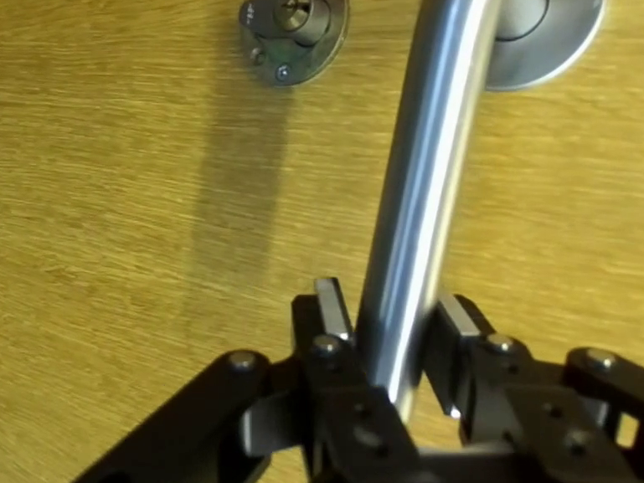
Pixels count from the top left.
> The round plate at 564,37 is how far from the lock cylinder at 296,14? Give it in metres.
0.087 metres
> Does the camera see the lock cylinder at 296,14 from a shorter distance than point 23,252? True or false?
True
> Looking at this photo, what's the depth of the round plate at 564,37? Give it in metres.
0.178 metres
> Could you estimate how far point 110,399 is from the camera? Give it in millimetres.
279 millimetres
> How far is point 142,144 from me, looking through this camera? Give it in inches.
10.6 inches
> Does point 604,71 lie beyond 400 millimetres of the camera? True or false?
False
